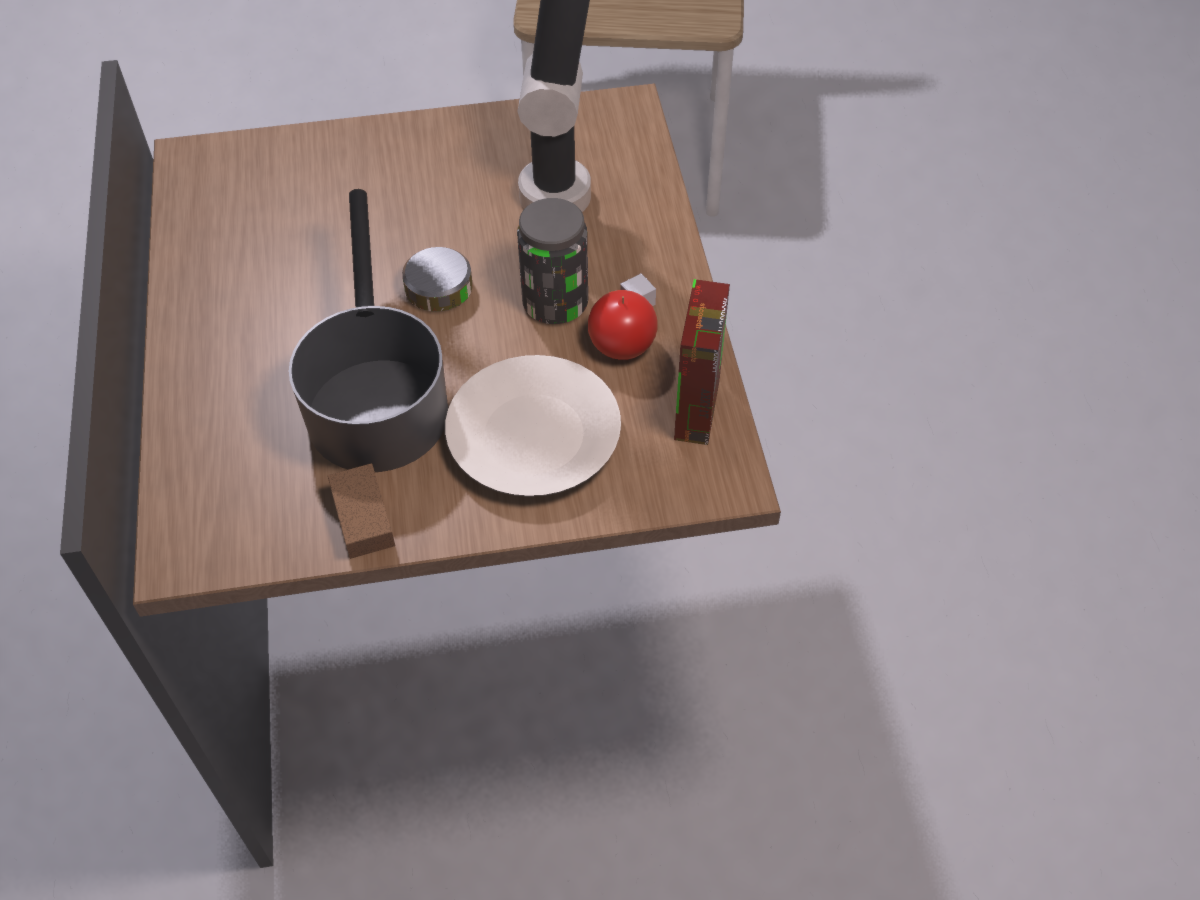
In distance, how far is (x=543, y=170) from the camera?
1.695 meters

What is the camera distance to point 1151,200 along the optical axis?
2896 mm

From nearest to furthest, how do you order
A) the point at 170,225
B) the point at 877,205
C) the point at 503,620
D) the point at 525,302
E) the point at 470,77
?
1. the point at 525,302
2. the point at 170,225
3. the point at 503,620
4. the point at 877,205
5. the point at 470,77

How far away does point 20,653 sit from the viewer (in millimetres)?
2264

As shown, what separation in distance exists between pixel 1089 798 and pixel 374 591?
1231 mm

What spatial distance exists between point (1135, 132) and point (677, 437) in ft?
6.587

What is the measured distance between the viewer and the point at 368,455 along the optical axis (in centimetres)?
147.8

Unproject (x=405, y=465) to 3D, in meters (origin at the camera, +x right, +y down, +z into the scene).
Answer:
(-0.221, 0.018, 1.512)

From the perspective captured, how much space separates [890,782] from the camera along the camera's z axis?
6.963 ft

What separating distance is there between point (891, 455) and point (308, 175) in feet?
4.055

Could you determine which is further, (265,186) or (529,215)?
(265,186)

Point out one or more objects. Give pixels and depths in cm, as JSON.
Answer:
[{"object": "box", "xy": [361, 511], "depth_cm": 144.0}]

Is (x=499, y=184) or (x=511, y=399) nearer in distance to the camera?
(x=511, y=399)

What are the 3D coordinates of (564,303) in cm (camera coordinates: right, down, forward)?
(-4.3, -17.6, 160.1)

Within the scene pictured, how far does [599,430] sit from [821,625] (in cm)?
91.3

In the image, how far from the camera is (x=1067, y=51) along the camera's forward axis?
3197mm

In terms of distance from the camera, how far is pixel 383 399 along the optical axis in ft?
5.128

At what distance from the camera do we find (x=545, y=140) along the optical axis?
165.2 cm
